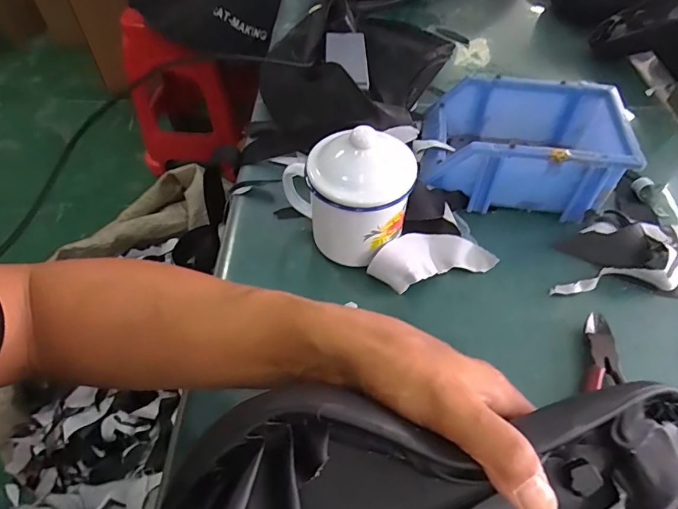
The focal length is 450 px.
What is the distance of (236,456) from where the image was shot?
0.623 ft

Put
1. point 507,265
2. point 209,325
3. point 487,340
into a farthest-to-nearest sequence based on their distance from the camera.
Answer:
point 507,265 > point 487,340 > point 209,325

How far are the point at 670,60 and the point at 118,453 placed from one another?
97.7cm

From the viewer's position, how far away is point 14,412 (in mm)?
812

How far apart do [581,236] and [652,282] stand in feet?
0.218

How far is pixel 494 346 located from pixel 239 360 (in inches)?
8.54

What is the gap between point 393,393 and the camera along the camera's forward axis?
0.648ft

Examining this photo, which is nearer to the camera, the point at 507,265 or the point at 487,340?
the point at 487,340

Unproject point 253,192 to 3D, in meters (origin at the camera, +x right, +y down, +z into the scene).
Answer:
(-0.085, -0.062, 0.452)

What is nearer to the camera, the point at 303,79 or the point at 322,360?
the point at 322,360

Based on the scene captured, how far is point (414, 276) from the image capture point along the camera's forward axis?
14.57 inches

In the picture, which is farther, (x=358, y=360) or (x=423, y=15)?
(x=423, y=15)

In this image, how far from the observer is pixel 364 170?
33.7cm

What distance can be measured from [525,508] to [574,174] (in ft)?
1.012

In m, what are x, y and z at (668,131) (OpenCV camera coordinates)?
(0.399, -0.149, 0.548)

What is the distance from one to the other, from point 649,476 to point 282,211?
33.3 centimetres

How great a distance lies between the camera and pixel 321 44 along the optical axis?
1.793ft

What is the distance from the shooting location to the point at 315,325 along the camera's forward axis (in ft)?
0.739

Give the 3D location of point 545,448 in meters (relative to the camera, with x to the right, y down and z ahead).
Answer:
(0.087, 0.082, 0.191)

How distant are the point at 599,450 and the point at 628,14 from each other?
2.122ft

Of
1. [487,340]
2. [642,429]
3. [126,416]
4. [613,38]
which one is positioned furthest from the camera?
[126,416]

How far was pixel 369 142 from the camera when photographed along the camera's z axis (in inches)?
13.08

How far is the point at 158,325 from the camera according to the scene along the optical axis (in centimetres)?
24.7
